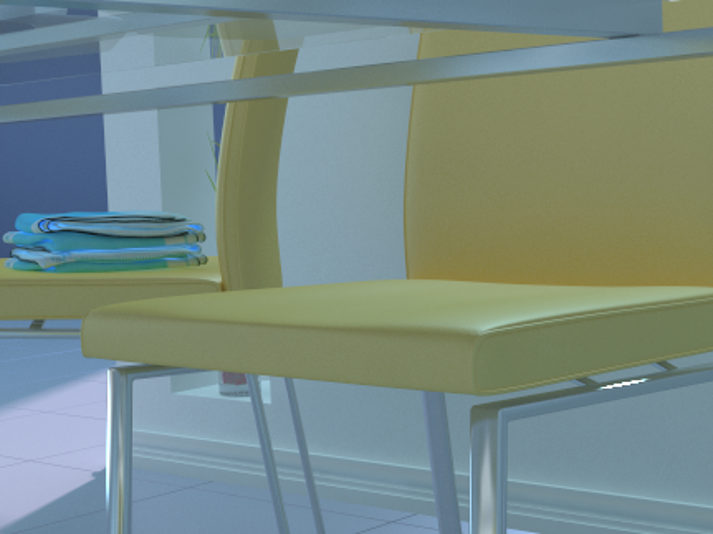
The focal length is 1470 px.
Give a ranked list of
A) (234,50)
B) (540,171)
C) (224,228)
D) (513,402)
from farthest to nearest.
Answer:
(224,228) → (540,171) → (234,50) → (513,402)

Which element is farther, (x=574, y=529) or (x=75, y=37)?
(x=574, y=529)

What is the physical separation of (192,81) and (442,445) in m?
0.99

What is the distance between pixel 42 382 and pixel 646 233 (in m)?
2.40

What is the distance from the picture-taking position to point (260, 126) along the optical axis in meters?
1.58

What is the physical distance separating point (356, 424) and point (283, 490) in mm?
173

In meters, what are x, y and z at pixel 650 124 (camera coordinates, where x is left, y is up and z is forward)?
(-0.24, 0.12, 1.26)

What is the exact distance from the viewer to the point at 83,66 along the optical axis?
4.05 feet

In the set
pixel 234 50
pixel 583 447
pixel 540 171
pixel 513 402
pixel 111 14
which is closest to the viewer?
pixel 111 14

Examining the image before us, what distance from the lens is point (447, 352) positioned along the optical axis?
3.00 feet

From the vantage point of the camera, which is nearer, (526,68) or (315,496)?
(526,68)

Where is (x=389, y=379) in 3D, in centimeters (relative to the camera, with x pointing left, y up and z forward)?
(-2, -7, 95)

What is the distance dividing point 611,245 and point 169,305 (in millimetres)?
397

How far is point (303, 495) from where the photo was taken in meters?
2.17

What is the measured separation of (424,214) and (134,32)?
502mm

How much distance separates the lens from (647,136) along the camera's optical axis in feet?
4.15

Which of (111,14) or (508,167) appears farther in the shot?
(508,167)

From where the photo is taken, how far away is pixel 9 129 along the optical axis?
6.01 m

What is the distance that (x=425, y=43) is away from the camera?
4.66ft

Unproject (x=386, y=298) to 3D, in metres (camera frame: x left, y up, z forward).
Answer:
(-0.02, -0.02, 1.18)

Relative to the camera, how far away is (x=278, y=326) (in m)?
1.01

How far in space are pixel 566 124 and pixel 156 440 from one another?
1223 mm

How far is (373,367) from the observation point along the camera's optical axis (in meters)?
0.95
